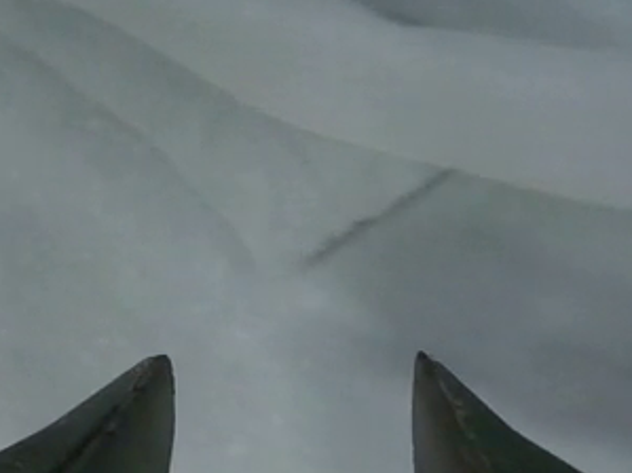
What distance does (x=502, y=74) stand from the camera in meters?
0.17

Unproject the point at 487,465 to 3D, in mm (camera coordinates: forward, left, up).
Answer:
(92, -19, -26)

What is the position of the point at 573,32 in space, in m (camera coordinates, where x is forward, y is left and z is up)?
(0.161, -0.050, 0.039)

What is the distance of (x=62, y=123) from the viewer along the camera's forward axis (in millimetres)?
202

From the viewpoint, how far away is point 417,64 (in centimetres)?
17.2

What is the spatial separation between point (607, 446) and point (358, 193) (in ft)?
0.26

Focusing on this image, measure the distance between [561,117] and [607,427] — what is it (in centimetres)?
6.8

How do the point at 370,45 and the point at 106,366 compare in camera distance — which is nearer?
the point at 370,45

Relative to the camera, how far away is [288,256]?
192mm

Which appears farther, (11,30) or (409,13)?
(11,30)

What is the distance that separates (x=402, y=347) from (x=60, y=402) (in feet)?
0.33

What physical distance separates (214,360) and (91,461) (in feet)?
0.36

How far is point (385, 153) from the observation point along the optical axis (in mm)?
179

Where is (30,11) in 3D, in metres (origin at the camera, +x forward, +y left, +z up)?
(0.197, 0.067, 0.053)

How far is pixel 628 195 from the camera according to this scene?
16.5 cm

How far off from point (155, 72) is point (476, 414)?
0.12 metres

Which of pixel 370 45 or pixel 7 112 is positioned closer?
pixel 370 45

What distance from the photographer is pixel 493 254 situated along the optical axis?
17.7 centimetres

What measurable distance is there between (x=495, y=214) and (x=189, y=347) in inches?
3.29

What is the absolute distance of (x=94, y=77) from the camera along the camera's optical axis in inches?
7.73

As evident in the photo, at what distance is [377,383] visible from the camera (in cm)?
19.4
